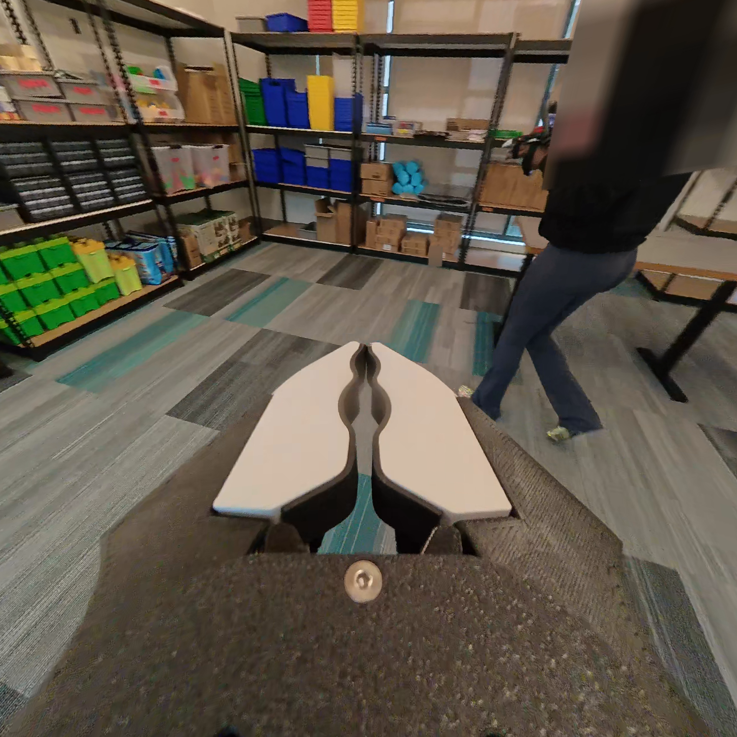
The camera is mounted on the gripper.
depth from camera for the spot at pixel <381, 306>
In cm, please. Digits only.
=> 266.6
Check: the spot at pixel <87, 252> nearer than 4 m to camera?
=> yep
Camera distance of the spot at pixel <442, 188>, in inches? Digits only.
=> 128.2
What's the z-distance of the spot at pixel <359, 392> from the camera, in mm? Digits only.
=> 1844
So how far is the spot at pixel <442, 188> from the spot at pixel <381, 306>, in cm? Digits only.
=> 162.5
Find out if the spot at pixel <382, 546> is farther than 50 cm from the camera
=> yep
